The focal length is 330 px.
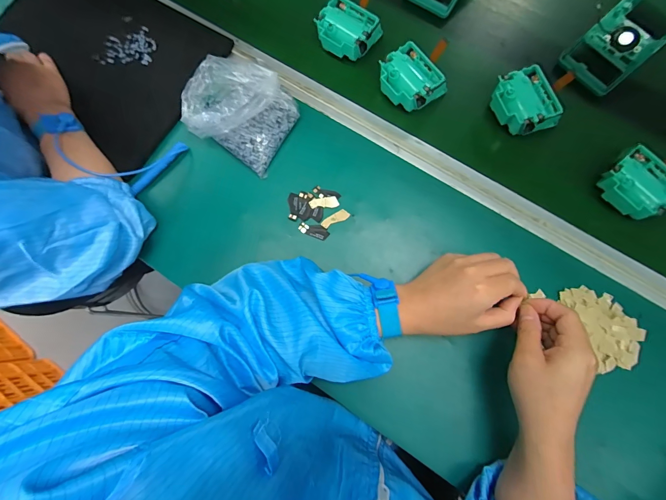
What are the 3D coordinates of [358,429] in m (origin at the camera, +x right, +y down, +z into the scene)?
(0.029, 0.210, 0.383)

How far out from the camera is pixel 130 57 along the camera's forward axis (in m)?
0.479

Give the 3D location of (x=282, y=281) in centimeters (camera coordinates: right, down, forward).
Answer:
(-5.5, 3.4, 35.7)

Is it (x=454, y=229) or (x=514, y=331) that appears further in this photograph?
(x=454, y=229)

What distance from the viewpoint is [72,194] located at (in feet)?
1.088

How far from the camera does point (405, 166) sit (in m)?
0.437

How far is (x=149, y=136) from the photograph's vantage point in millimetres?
463

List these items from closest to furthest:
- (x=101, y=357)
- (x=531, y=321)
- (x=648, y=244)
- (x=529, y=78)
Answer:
(x=101, y=357), (x=531, y=321), (x=529, y=78), (x=648, y=244)

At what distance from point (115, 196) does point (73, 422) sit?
26.2 centimetres

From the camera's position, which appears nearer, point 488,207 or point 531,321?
point 531,321

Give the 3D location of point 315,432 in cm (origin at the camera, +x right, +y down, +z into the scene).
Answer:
(-1.7, 17.8, 32.0)

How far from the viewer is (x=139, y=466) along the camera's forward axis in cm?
17.4

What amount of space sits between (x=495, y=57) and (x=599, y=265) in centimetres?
30.5

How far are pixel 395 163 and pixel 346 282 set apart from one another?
0.605 ft

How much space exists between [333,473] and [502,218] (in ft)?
1.146

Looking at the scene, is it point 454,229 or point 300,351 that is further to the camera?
point 454,229

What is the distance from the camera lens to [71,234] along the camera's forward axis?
0.324m

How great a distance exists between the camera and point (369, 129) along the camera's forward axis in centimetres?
44.9

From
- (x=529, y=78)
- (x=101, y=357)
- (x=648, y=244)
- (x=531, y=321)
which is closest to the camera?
(x=101, y=357)

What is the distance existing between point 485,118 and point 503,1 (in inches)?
8.25

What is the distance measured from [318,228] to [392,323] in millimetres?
153

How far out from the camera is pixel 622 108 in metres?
0.463

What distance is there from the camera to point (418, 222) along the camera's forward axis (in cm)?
41.9
